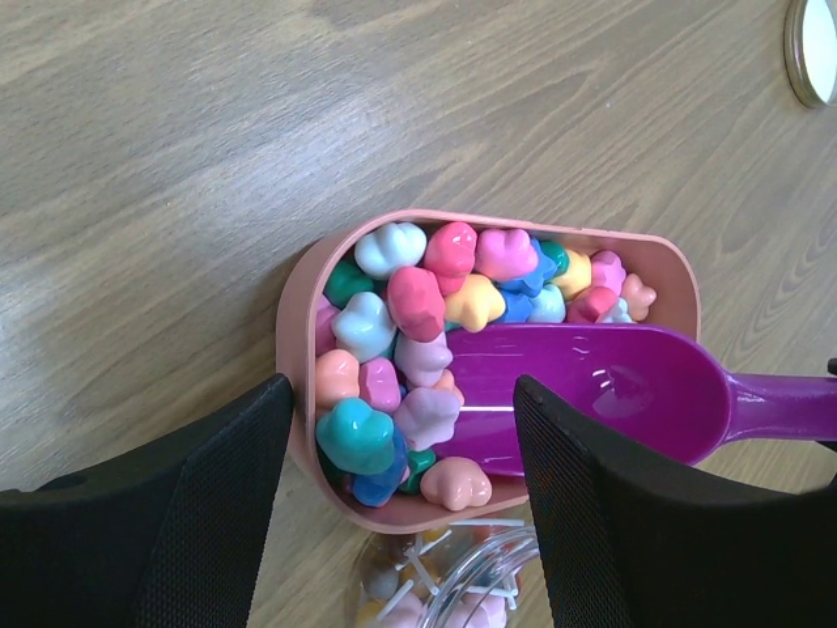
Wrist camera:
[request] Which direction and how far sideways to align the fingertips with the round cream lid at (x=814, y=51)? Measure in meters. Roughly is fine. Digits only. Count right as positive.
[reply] +0.28
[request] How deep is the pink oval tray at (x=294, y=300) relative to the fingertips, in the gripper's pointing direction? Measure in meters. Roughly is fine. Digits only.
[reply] 0.02
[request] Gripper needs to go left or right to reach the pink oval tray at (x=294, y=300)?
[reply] left
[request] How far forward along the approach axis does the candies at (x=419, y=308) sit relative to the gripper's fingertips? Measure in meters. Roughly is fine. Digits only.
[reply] 0.02
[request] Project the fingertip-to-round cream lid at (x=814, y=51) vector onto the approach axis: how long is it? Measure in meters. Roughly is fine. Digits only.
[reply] 0.29
